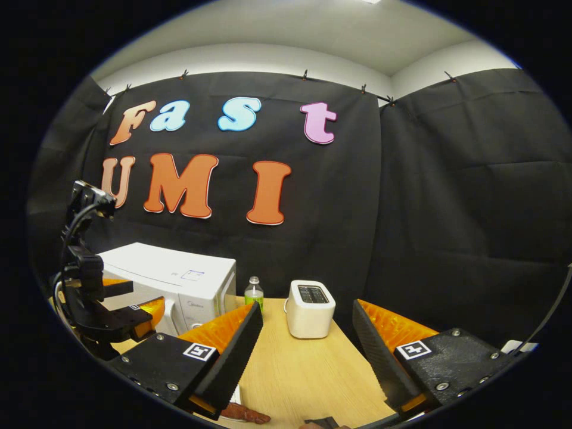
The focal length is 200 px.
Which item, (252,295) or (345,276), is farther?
(345,276)

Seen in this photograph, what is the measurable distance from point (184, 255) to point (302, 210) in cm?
49.2

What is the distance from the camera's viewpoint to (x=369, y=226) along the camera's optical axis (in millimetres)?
810

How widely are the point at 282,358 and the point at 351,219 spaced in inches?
26.43

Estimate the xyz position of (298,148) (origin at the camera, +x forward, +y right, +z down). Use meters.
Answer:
(0.765, 0.050, -0.323)

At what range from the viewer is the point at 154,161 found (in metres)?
0.668

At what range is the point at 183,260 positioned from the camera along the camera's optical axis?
45.6 cm

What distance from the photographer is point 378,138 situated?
0.848 meters

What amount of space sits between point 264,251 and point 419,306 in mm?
679

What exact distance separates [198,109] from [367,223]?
101.3 cm

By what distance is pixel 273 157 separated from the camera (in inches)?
29.56

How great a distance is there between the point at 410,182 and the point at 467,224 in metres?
0.340

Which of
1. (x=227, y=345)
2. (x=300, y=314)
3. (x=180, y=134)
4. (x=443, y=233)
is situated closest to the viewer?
(x=227, y=345)

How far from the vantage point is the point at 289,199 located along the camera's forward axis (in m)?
0.765

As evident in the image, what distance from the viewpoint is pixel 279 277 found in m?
0.763

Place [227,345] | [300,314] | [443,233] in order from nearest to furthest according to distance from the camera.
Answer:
1. [227,345]
2. [300,314]
3. [443,233]

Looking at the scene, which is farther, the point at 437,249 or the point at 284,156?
the point at 284,156

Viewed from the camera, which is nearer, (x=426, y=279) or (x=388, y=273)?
(x=426, y=279)

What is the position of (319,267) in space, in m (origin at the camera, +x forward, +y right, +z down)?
(0.786, 0.141, 0.261)

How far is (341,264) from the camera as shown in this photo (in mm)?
796

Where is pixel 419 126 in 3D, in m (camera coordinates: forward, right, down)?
(0.632, 0.612, -0.486)

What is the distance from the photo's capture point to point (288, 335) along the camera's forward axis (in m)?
0.448

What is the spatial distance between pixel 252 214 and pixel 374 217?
547 millimetres
